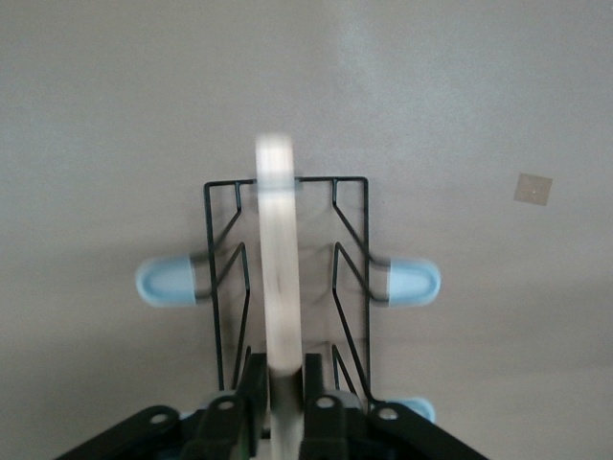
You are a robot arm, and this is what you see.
Prompt: Camera-to-pixel 169,318 range in cm? Round it.
Response: 32

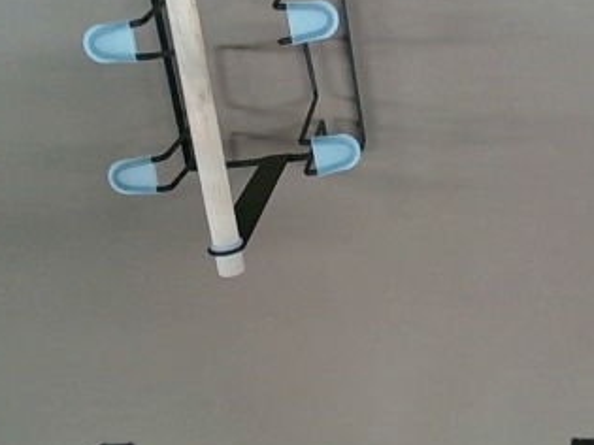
Prompt: Camera-to-pixel 223,302 range in cm? Round it.
Response: 60

